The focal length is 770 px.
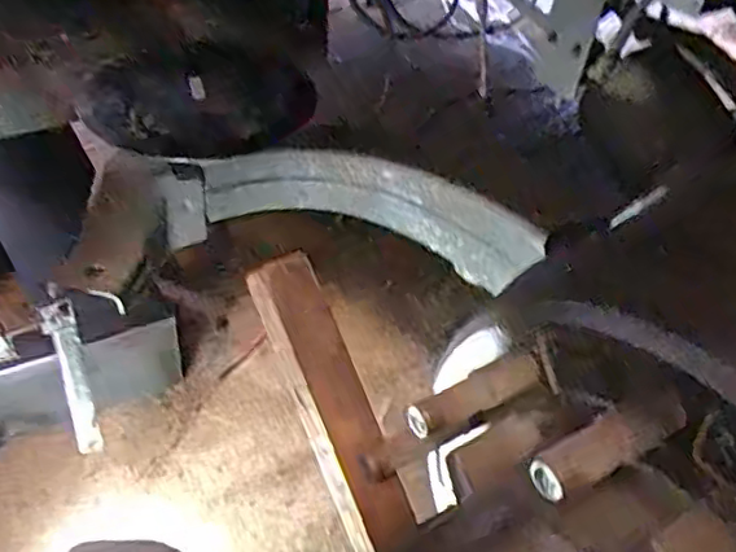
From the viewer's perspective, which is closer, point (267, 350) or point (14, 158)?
point (14, 158)

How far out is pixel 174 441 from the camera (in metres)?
1.196

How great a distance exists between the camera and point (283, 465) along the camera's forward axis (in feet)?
3.864

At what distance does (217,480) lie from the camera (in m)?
1.163

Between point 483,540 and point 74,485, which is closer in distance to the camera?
point 483,540

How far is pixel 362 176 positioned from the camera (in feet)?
3.620

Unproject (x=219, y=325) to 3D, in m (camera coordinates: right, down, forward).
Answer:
(-0.259, 0.087, 1.344)

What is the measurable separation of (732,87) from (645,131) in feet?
0.419

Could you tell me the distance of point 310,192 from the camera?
113.5cm

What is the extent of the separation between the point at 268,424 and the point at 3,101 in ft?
2.081

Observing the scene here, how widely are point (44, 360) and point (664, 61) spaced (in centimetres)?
96.4

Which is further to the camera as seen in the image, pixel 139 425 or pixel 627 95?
pixel 139 425

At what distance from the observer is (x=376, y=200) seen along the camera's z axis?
3.672 feet

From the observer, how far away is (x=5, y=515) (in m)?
1.103

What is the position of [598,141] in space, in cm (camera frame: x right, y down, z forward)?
(34.9, -20.3, 116.8)

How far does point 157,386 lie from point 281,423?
8.02 inches

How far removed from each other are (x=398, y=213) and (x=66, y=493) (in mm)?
628

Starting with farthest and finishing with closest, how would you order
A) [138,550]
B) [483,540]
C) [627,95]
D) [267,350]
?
[267,350], [627,95], [138,550], [483,540]

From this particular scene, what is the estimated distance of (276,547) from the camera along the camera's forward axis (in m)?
1.069

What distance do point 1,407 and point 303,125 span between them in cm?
60.1

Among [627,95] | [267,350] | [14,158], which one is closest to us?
[627,95]

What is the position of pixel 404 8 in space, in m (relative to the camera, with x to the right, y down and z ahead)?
(0.101, -0.733, 2.108)

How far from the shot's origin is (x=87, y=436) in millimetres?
1014
